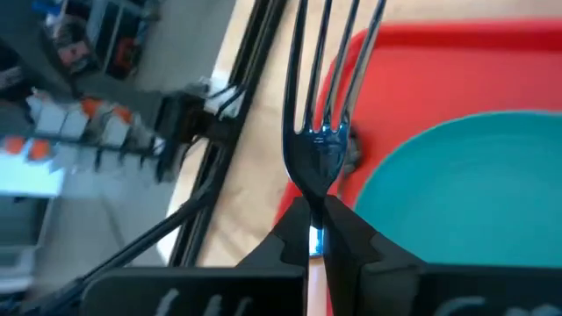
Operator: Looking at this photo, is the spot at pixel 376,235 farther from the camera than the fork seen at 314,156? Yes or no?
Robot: no
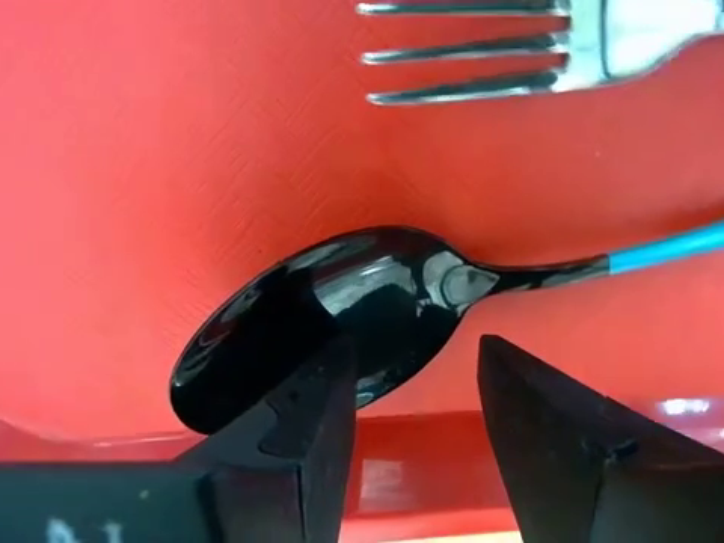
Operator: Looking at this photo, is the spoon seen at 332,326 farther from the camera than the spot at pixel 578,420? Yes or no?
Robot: yes
